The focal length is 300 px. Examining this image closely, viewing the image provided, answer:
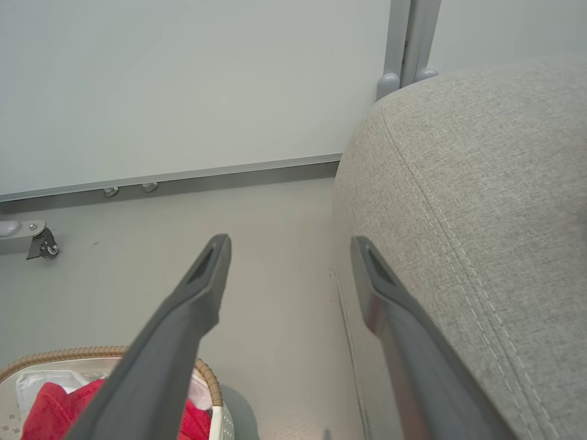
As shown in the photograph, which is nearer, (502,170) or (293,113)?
(502,170)

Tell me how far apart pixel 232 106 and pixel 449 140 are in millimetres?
487

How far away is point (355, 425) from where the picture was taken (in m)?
0.41

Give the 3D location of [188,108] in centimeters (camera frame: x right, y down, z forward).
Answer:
(-21.3, -22.7, 61.6)

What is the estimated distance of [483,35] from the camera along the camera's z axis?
552 millimetres

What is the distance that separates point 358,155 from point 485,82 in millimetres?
120

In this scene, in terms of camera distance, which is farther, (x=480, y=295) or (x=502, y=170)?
(x=502, y=170)

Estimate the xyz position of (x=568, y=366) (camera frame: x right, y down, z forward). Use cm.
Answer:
(11.4, 6.0, 11.9)

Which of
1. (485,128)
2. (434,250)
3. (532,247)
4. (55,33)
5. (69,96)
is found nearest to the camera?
(532,247)

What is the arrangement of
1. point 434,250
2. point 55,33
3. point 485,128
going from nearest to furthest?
point 434,250 < point 485,128 < point 55,33

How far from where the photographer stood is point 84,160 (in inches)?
27.02

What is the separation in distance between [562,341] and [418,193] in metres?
0.12

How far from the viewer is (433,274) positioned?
0.18 meters

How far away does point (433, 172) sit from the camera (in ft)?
0.71

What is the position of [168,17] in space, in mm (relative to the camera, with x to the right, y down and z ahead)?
(-207, -336, 503)

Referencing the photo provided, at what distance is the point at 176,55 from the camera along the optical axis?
0.55 metres

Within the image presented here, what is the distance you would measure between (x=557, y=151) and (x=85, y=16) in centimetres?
66.0

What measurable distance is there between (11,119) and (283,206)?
2.018 ft

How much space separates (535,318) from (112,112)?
0.73 m

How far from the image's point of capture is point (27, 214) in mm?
821

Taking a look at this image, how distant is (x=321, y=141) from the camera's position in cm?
68.7

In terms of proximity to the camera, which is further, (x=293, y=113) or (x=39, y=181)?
(x=39, y=181)

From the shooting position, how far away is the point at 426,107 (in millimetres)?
271
